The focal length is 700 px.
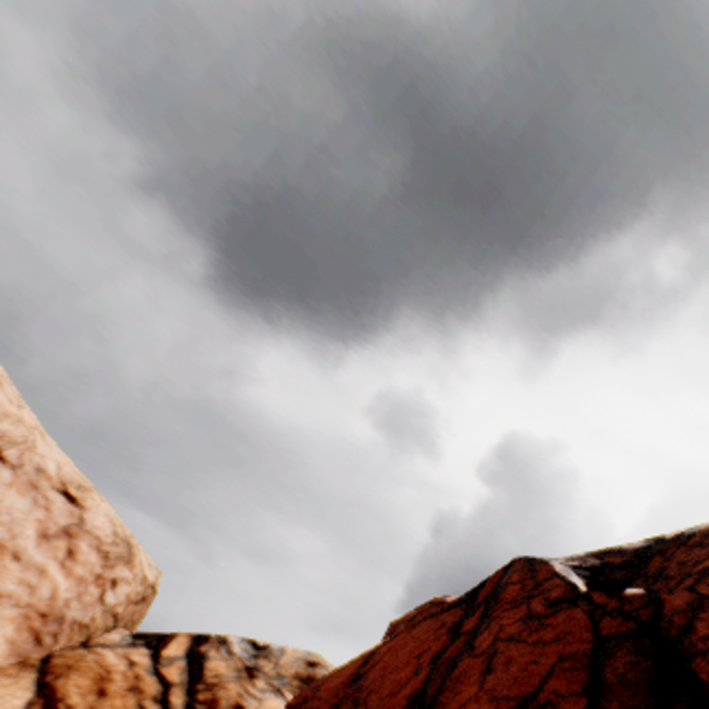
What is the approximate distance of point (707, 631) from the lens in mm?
8378

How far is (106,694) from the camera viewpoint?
34287 mm

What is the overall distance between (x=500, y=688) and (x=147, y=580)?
3823 cm

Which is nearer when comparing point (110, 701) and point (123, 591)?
point (110, 701)

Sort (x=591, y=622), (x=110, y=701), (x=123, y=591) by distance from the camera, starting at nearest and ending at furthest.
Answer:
(x=591, y=622), (x=110, y=701), (x=123, y=591)

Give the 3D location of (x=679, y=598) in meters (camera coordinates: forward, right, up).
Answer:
(9.20, 4.69, -3.51)

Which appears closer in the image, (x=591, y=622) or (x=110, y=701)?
(x=591, y=622)

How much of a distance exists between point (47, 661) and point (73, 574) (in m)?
4.99

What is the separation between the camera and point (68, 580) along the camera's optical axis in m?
38.9

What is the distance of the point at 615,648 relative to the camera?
29.3ft

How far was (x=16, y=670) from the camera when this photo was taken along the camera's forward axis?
34532 mm

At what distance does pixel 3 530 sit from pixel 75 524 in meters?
3.91

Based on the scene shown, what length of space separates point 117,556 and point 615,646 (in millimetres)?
37859

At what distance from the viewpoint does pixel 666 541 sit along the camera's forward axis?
42.5 feet

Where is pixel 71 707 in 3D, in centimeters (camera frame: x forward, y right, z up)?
(3324, -1357, -1721)

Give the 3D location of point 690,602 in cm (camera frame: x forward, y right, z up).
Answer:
(900, 476, -351)

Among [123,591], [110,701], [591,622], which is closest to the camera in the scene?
[591,622]

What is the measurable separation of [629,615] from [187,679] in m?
33.1

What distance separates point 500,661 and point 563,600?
1.50 metres

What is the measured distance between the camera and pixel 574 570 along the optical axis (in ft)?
41.0

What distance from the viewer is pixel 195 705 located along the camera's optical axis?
34642mm

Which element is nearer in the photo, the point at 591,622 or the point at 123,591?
the point at 591,622

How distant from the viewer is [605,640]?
30.2ft
